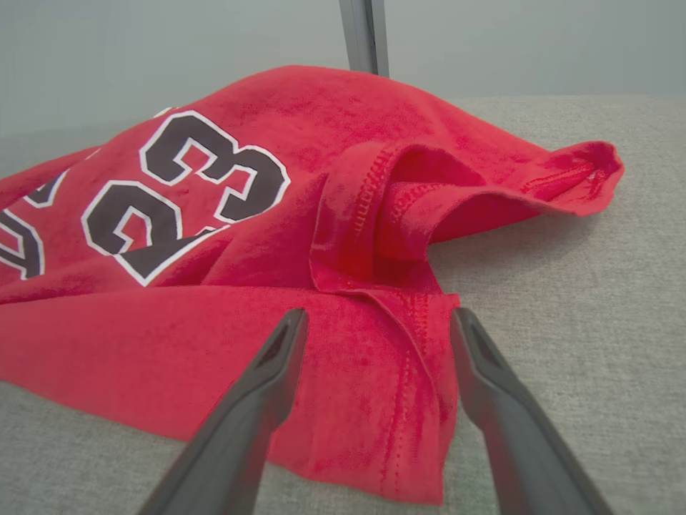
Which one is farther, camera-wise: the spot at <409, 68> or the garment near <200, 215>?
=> the spot at <409, 68>
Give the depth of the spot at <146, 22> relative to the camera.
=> roughly 63.3 cm
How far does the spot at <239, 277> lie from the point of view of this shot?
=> roughly 14.4 cm
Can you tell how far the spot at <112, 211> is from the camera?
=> roughly 17.6 cm
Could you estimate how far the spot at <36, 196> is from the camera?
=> roughly 17.5 cm
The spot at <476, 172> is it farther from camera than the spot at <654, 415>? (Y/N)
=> Y
